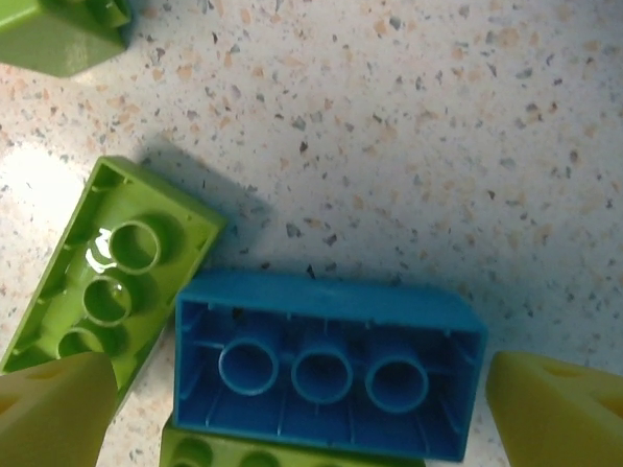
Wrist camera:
I need to know which of the upside-down blue lego at pixel column 324, row 363 and the lime lego at pixel column 116, row 280 is closer to the gripper fingertips. Answer: the upside-down blue lego
